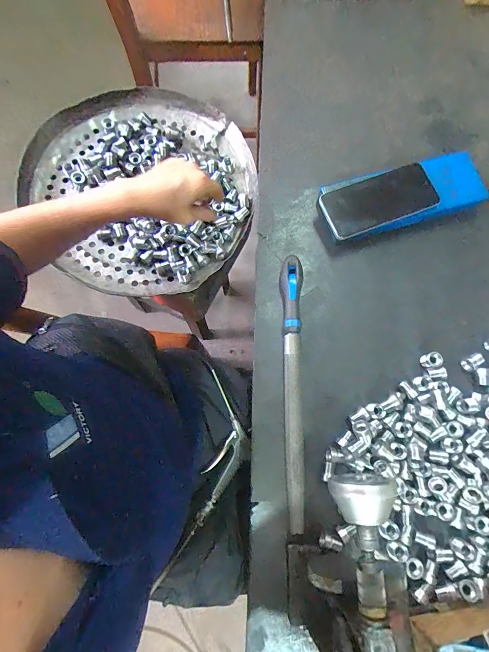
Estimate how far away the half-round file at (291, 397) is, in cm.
44.0
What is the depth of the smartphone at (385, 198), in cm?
48.6
